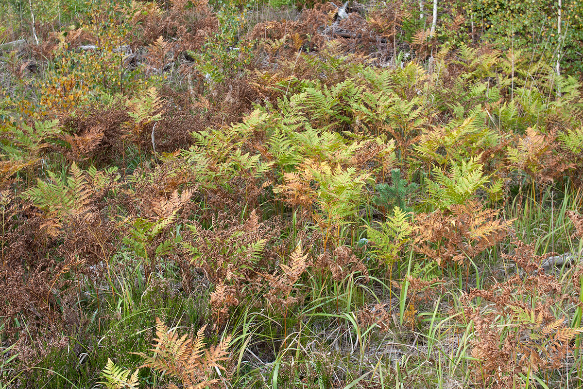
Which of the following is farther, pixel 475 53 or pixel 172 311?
pixel 475 53

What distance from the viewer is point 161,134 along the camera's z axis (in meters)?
4.48

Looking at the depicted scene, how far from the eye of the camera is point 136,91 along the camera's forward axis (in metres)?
5.37

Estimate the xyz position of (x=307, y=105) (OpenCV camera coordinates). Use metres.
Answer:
(0.16, -0.88, 4.77)

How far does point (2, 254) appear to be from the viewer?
119 inches

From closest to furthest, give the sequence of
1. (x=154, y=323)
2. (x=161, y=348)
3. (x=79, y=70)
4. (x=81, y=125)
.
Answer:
(x=161, y=348) → (x=154, y=323) → (x=81, y=125) → (x=79, y=70)

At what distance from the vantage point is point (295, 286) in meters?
3.01

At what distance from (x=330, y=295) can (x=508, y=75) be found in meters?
4.67

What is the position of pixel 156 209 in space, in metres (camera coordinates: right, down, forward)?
(-0.83, 0.09, 2.95)

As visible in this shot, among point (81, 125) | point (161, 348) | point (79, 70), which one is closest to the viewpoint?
point (161, 348)

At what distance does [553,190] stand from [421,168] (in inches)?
44.9

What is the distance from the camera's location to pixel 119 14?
646cm

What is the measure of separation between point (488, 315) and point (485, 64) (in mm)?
4077

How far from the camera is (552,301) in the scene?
2465 millimetres

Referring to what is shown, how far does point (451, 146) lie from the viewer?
3.95 meters

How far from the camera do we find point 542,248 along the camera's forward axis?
3.51 meters

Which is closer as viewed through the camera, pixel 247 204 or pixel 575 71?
pixel 247 204

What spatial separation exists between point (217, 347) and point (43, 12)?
286 inches

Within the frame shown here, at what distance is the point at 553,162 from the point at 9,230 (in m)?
4.06

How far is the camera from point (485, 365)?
2146 mm

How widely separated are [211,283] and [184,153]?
5.11 ft

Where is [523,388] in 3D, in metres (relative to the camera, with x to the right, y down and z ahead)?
(1.05, 0.87, 2.15)
